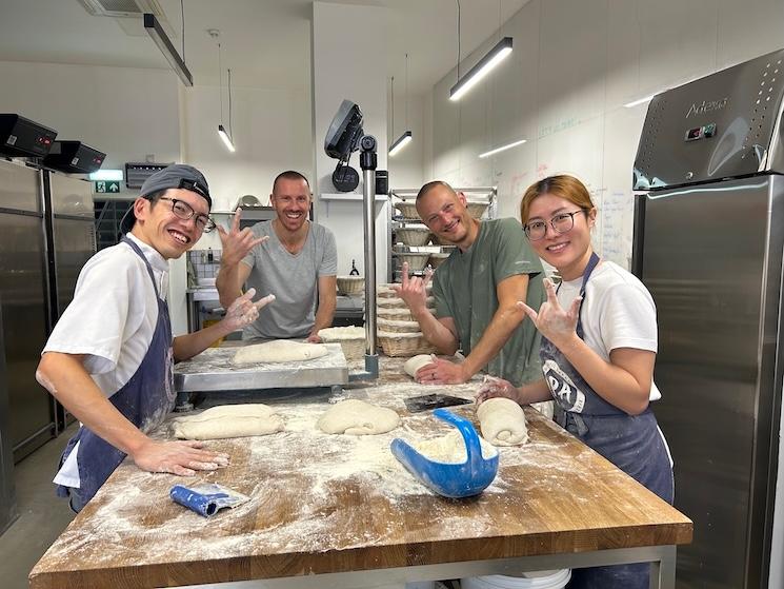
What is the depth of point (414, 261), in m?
4.676
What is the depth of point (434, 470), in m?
1.079
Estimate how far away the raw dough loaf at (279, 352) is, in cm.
185.5
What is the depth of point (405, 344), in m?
2.443
